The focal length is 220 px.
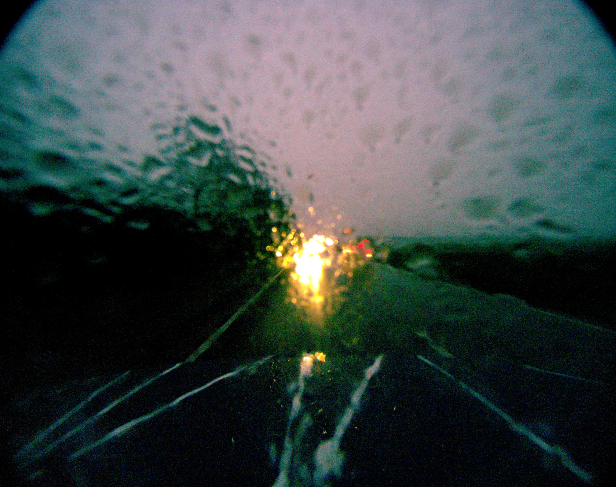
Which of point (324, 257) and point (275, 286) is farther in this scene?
point (324, 257)

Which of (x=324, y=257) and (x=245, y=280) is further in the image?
(x=324, y=257)

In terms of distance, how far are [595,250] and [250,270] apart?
6255cm

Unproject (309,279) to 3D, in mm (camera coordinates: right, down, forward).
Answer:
(3, 1559, 10068)

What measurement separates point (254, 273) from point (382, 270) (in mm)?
8235

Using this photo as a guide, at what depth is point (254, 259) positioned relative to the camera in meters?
27.2

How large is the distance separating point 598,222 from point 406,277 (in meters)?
9.51

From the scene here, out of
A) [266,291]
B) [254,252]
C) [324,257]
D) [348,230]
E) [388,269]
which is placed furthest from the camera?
[254,252]

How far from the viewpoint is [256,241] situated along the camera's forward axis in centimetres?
3594

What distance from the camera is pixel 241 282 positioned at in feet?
36.2

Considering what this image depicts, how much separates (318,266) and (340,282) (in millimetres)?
6015

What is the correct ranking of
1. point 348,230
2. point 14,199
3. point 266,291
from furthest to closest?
point 14,199 → point 266,291 → point 348,230

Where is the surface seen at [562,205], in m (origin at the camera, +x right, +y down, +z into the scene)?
(1.93, -0.31, 1.65)

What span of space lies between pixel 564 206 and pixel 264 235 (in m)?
37.5

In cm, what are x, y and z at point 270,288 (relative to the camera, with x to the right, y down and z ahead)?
(-149, 166, 840)

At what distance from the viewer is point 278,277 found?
36.4 feet

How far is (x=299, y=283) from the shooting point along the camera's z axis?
917cm

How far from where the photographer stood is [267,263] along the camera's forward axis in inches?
870

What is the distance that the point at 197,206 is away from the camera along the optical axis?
62.6 ft

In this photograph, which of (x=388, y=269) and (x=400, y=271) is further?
(x=388, y=269)

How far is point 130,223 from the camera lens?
8.21 m

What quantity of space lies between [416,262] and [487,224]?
27.5 metres

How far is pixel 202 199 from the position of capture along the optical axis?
73.5 ft
